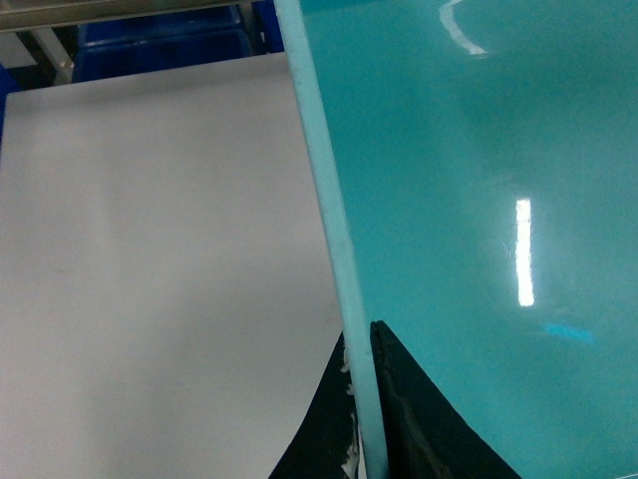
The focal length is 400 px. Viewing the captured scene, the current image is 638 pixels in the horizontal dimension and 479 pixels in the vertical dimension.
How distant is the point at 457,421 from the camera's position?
0.223 feet

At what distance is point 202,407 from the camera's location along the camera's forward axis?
0.977 ft

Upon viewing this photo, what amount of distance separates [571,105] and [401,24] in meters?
0.085

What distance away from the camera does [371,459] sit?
0.071 meters

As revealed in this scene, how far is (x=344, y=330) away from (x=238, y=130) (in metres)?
0.357

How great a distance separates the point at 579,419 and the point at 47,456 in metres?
0.331

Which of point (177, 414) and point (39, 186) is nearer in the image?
point (177, 414)

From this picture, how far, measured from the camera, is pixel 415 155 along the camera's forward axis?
17.3cm

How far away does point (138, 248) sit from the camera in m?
0.350

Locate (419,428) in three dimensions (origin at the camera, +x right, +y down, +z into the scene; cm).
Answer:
(1.5, 3.0, 6.6)

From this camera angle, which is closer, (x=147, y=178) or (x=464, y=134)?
(x=464, y=134)

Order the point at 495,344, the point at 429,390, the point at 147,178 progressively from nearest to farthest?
1. the point at 429,390
2. the point at 495,344
3. the point at 147,178

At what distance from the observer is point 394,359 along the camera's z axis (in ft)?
0.266

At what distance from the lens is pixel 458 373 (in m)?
0.160

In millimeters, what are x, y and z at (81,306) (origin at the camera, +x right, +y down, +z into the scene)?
(-200, 47, 327)

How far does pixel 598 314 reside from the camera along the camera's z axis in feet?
0.559

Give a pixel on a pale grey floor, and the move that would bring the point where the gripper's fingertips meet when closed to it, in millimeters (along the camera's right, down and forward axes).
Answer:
(151, 258), offset (-159, -14, 245)

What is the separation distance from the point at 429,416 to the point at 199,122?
1.300 ft
